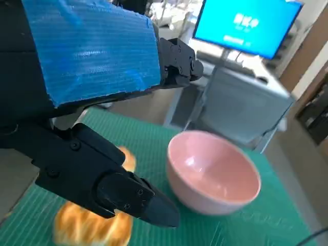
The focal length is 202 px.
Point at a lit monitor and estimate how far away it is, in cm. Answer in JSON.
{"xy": [248, 26], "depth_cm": 104.5}
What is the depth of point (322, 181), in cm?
193.3
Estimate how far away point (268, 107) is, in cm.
109.2
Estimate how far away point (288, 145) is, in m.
2.34
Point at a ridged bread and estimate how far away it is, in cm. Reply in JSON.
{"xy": [92, 227], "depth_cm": 27.0}
